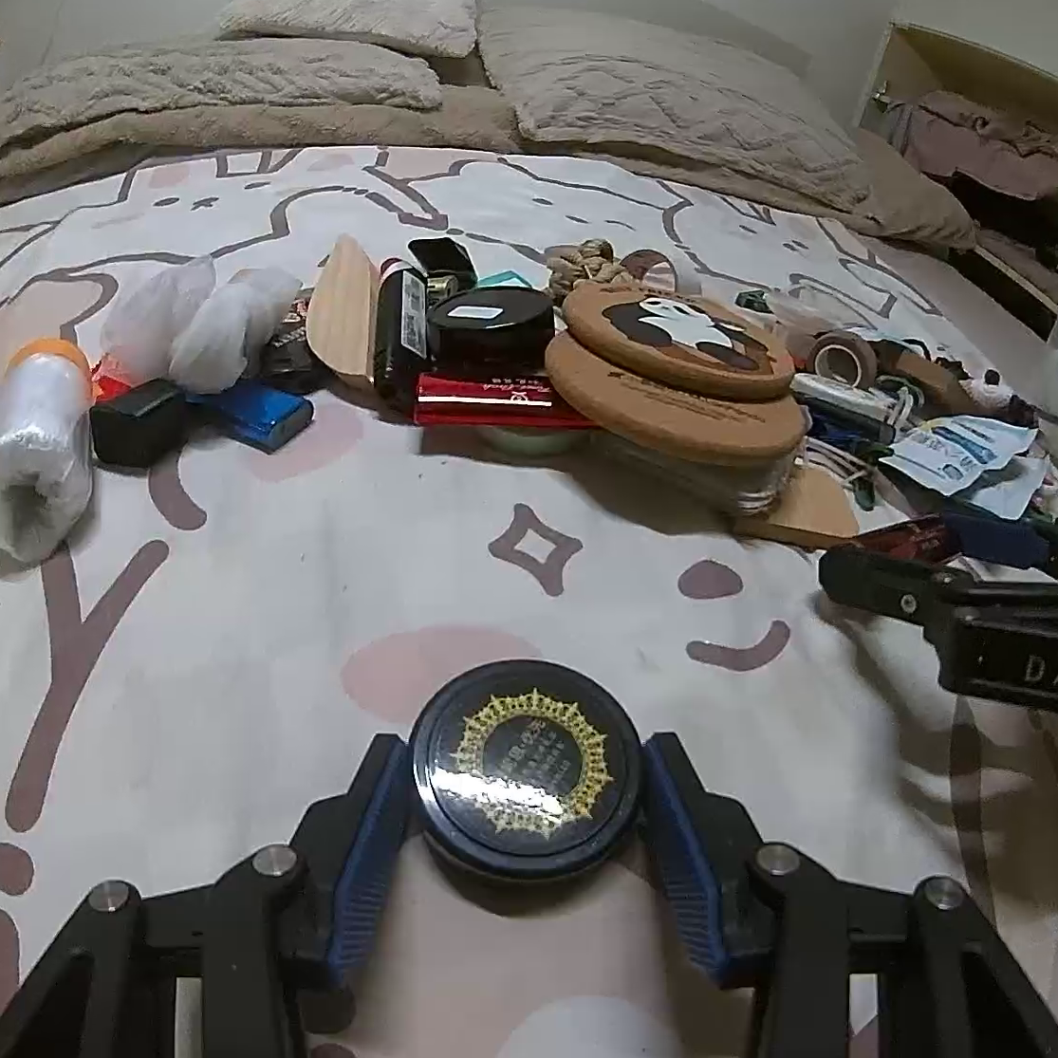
**Would you mind estimating how wide the gold sunburst lid is?**
About 4.6 cm, judging by the image.

**Could you tell me how far apart the wrapped white bottle at column 38, row 444 and the gold sunburst lid at column 527, row 771 really are?**
I get 16.3 cm.

